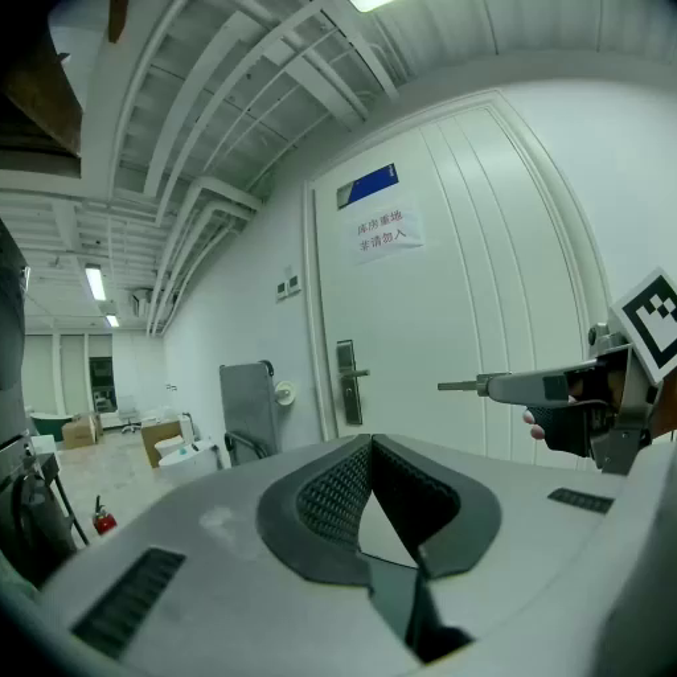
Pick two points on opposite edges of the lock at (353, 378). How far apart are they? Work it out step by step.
Real size ≈ 32.2 cm
Edges: (348, 341), (361, 423)
Apparent size = √((361 - 348)² + (423 - 341)²) = 83 px
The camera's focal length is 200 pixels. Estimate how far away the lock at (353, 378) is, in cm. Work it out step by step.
Distance from the camera = focal length × real size / apparent size = 200 × 32.2 / 83 = 77.6 cm
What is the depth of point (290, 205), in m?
1.06
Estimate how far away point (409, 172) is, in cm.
64.1
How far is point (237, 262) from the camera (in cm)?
139.9
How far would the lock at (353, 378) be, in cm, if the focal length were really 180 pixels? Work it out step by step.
Distance from the camera = focal length × real size / apparent size = 180 × 32.2 / 83 = 69.8 cm
